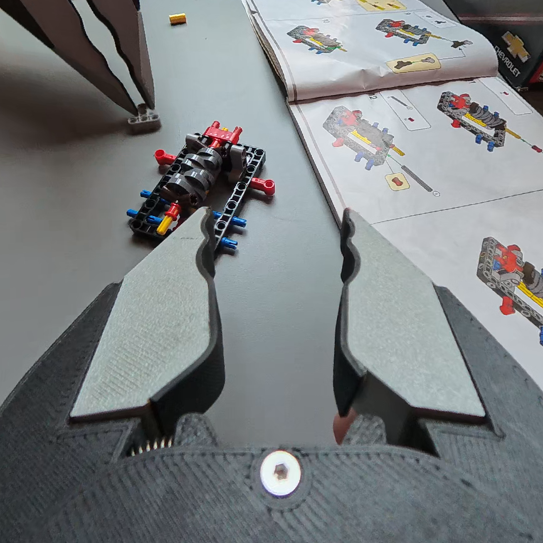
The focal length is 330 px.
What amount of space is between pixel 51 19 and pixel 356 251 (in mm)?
245

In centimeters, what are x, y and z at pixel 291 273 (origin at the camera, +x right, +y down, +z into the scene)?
(1.2, 0.0, 19.2)

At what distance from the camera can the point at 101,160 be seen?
0.772 feet

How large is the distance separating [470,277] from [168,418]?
0.589 feet

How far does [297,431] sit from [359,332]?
9.5 cm

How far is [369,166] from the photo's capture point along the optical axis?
0.744 ft

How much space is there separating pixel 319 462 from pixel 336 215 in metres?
0.171

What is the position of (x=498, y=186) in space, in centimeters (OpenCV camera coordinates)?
(15.3, -5.8, 21.7)

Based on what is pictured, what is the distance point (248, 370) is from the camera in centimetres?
16.8

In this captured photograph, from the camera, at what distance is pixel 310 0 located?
0.351 metres

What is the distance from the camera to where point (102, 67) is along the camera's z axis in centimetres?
22.4

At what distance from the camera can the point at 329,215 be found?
0.696 ft

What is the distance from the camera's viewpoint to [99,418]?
0.211 feet

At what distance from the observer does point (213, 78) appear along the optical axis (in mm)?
283

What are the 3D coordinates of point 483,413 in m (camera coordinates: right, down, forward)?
(0.039, 0.026, 0.064)

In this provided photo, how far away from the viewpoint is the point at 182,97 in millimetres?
271
